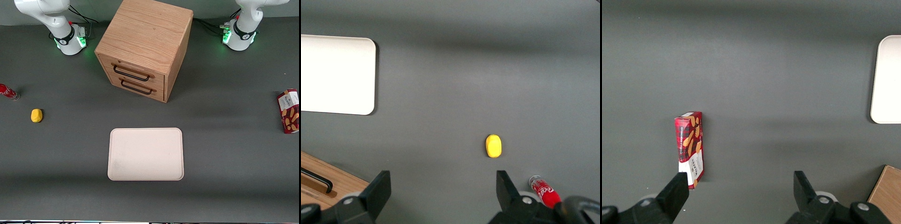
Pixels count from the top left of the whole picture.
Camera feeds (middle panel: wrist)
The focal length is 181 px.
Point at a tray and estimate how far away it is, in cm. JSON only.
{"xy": [336, 75], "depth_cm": 62.9}
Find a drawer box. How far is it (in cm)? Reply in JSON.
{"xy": [324, 182], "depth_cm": 52.6}
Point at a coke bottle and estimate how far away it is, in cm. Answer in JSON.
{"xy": [544, 190], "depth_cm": 54.4}
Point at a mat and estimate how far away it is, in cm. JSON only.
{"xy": [464, 70], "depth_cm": 61.7}
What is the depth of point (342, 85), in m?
0.631
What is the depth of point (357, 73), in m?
0.626
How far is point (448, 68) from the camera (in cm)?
61.8
